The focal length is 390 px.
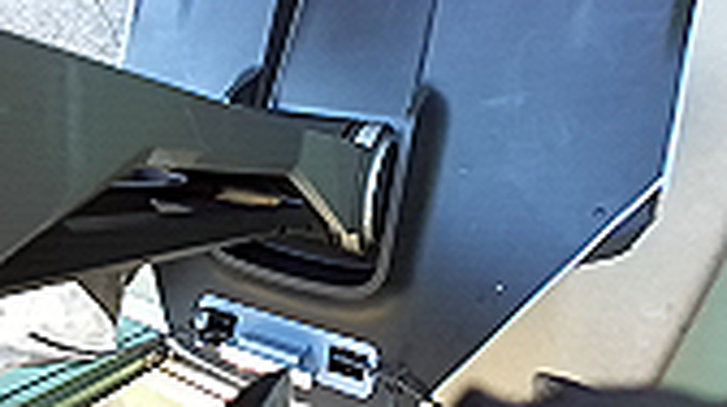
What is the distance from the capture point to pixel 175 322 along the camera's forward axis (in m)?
0.50

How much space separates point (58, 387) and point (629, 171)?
3.230 ft

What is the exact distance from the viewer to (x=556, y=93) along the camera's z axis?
370mm

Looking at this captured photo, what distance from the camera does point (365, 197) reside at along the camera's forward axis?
328 mm

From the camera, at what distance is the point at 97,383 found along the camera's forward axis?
808 millimetres

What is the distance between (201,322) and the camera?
470 millimetres

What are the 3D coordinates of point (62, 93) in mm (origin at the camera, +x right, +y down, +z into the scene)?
(-91, -33, 118)

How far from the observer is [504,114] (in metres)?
0.38

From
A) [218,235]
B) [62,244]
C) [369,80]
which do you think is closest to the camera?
[62,244]

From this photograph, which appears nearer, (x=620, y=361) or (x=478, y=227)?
(x=478, y=227)

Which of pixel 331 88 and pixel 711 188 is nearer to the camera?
pixel 331 88

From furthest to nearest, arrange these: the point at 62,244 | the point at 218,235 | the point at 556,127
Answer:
the point at 556,127 → the point at 218,235 → the point at 62,244

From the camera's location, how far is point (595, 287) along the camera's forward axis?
0.60 m

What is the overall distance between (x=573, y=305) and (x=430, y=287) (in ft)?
1.18

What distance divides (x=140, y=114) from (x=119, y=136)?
0.46 inches

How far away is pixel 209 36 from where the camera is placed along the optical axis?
0.50 metres

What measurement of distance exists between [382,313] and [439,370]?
0.08 m

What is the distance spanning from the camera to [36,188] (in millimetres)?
115

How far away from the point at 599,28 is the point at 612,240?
20.0 cm

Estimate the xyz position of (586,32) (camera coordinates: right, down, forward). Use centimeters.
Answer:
(21.1, -16.1, 36.6)

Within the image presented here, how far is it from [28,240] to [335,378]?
35.0cm

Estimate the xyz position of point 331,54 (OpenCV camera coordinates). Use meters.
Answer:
(-0.038, -0.184, 0.482)
